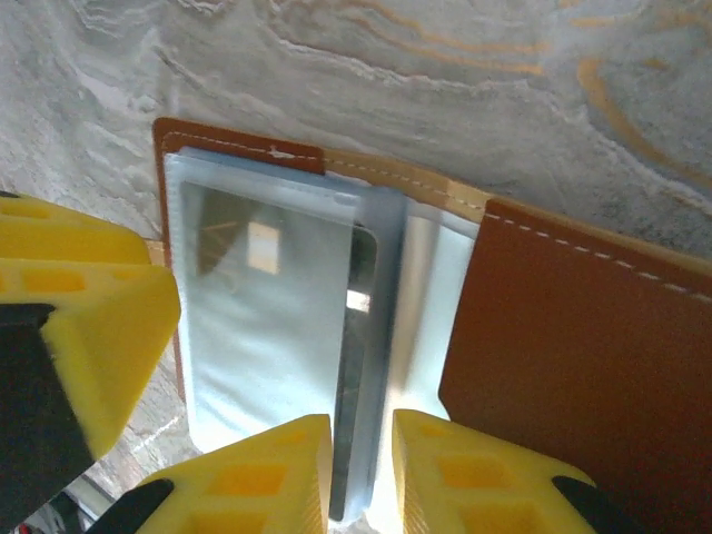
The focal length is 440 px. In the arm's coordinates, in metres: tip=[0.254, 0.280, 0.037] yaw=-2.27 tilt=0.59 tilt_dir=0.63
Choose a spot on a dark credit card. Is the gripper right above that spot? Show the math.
Dark credit card: pixel (354, 367)
Spot straight below the gripper: (384, 408)
Error right in the image ≈ -0.005 m
Error up in the image ≈ 0.012 m
Image right, in the arm's axes = (cos(yaw), sin(yaw)) = (cos(-2.27), sin(-2.27)) = (-0.644, -0.765)
Image up, in the arm's axes = (-sin(yaw), cos(yaw)) = (0.765, -0.644)
Move = error right × image right + error up × image up = -0.005 × (-0.644, -0.765) + 0.012 × (0.765, -0.644) = (0.012, -0.004) m
New position = tip + move = (0.254, 0.280) + (0.012, -0.004) = (0.266, 0.276) m
Distance to move = √(0.012² + (-0.004)²) = 0.013 m
Lined up (within 0.02 m)? 0.013 < 0.02, so yes
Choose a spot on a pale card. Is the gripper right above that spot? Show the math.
Pale card: pixel (267, 312)
Spot straight below the gripper: (384, 408)
Error right in the image ≈ -0.028 m
Error up in the image ≈ 0.021 m
Image right, in the arm's axes = (cos(yaw), sin(yaw)) = (cos(-2.27), sin(-2.27)) = (-0.644, -0.765)
Image up, in the arm's axes = (-sin(yaw), cos(yaw)) = (0.765, -0.644)
Move = error right × image right + error up × image up = -0.028 × (-0.644, -0.765) + 0.021 × (0.765, -0.644) = (0.034, 0.008) m
New position = tip + move = (0.254, 0.280) + (0.034, 0.008) = (0.288, 0.288) m
Distance to move = √(0.034² + 0.008²) = 0.035 m
Lined up (within 0.02 m)? 0.035 ≥ 0.02, so no
